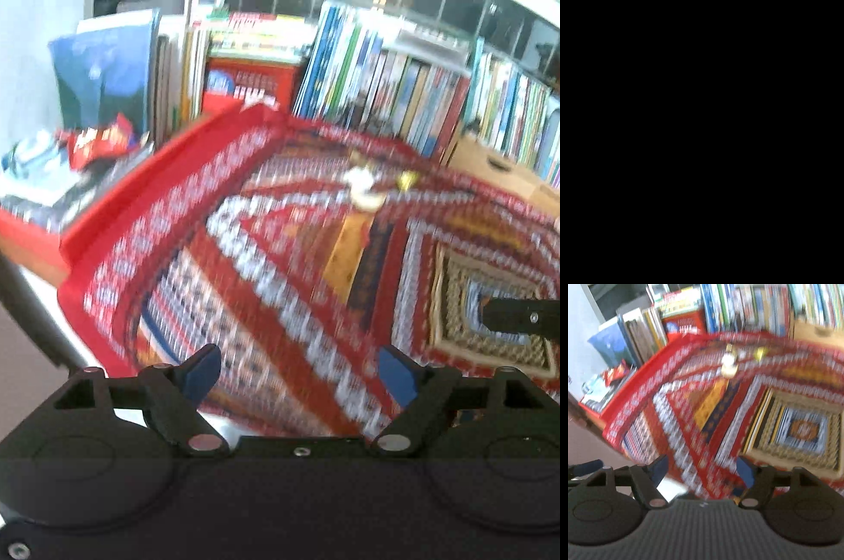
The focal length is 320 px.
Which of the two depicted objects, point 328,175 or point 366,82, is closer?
point 328,175

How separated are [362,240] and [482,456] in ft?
1.301

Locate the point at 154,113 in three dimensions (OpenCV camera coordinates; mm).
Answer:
(-229, -294, 488)

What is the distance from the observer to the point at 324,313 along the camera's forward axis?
345 millimetres

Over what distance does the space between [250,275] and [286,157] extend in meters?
0.283

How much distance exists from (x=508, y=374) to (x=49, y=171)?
54.2 centimetres

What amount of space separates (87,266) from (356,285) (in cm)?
31.6

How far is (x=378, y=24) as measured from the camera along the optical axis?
0.494 metres

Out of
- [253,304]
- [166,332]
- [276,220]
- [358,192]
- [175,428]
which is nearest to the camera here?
[175,428]

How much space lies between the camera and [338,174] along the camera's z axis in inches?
21.06

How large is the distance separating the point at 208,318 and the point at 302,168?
1.081 feet

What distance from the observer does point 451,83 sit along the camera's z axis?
0.529 m

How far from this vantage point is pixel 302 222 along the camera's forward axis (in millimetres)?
434

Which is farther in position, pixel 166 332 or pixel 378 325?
pixel 378 325

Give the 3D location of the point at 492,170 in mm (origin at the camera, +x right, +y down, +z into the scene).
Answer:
(488, -253, 593)

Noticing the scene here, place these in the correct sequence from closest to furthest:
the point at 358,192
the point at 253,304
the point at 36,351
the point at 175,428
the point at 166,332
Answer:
1. the point at 175,428
2. the point at 166,332
3. the point at 253,304
4. the point at 358,192
5. the point at 36,351

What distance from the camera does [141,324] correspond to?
0.998 ft

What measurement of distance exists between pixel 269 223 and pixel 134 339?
22.8cm

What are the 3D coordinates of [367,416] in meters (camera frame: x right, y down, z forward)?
(0.081, 0.131, 0.279)

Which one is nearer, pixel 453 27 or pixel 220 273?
pixel 220 273

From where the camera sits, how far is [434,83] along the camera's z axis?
54.8 centimetres

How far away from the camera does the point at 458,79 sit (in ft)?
1.687

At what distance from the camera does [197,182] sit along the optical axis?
44.2 centimetres
